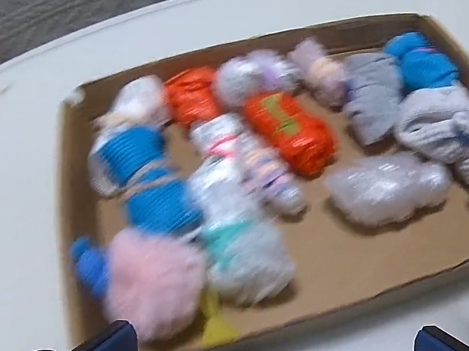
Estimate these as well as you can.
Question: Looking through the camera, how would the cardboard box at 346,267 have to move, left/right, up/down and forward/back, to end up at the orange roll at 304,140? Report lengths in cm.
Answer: 2.4 cm left, then 7.9 cm up, then 1.5 cm forward

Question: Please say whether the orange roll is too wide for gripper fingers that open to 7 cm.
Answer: No

